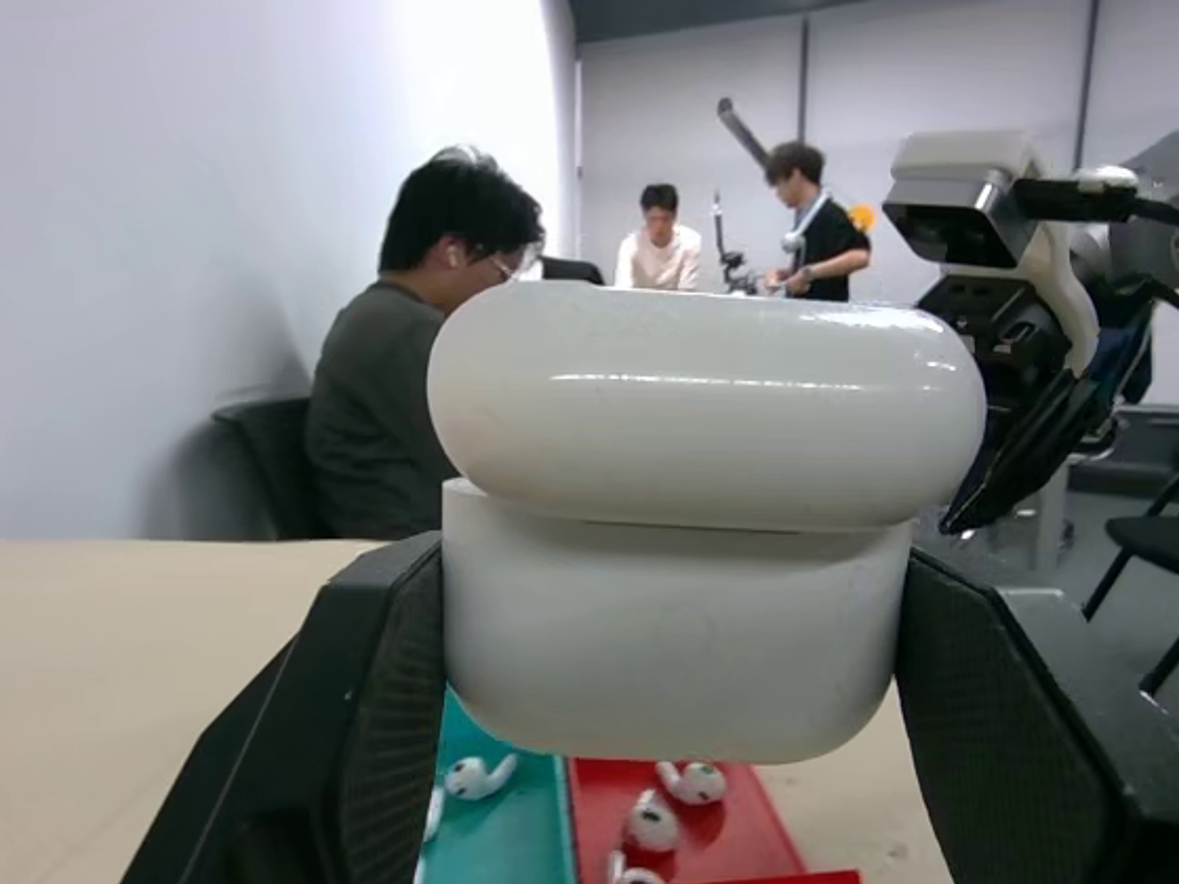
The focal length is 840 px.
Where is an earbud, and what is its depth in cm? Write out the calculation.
Location: (700, 788)
Endpoints: (664, 784), (725, 784)
Apparent size = 725 − 664 = 61 px
Actual size ≈ 2.4 cm
Distance from the camera = focal length × actual size ÷ apparent size = 840 × 2.4 ÷ 61 = 33.0 cm
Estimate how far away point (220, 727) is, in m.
0.066
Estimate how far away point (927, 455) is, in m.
0.080
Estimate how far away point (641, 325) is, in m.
0.082
